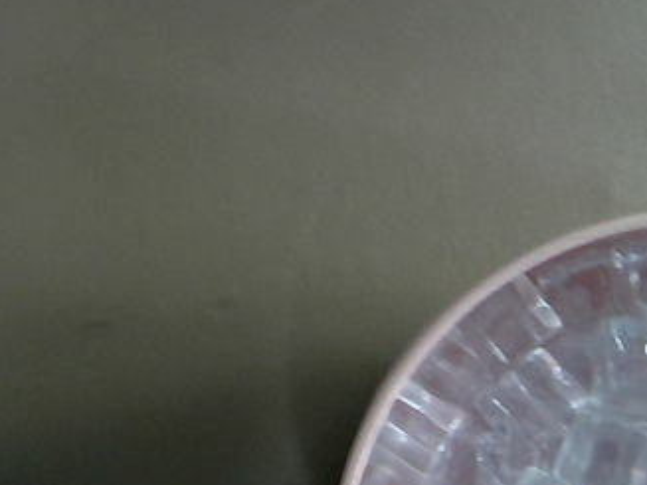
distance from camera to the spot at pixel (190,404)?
It's roughly 34.4 centimeters from the lens.
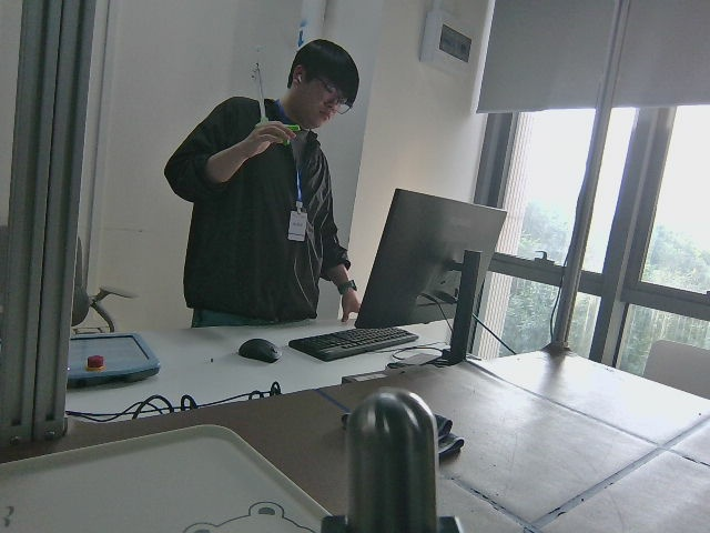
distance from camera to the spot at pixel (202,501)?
It's roughly 50.6 centimeters from the lens.
